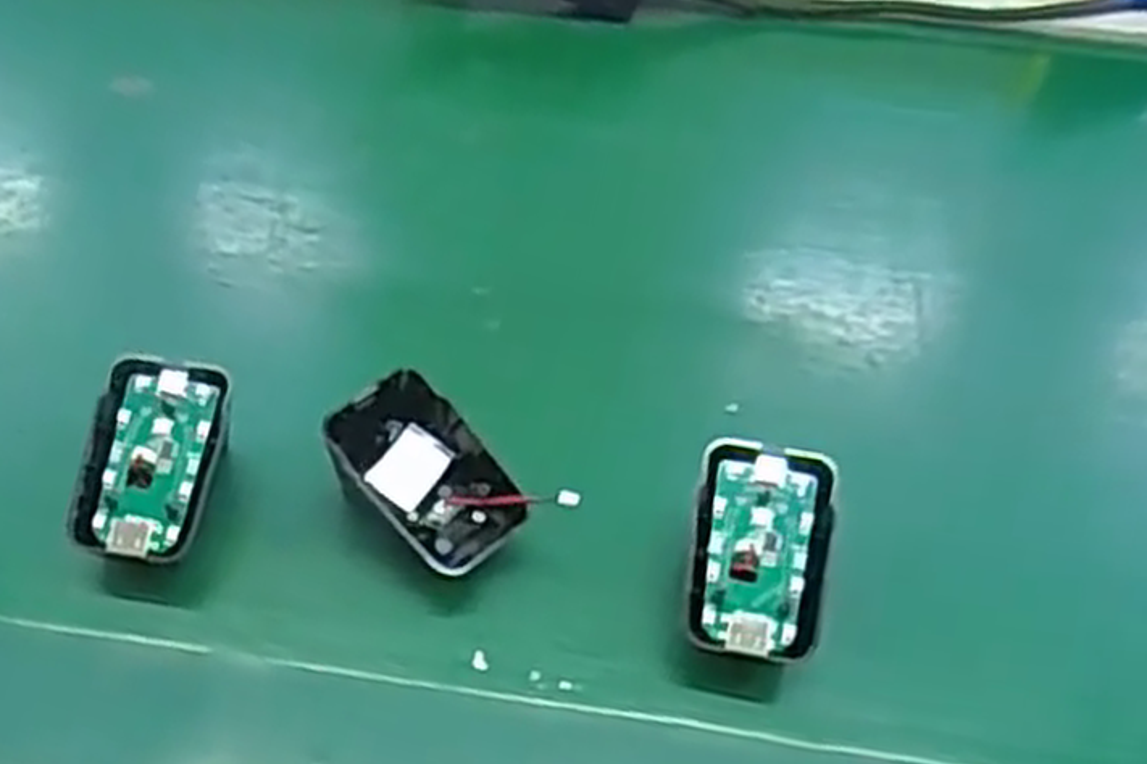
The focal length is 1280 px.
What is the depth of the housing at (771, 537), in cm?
41.3
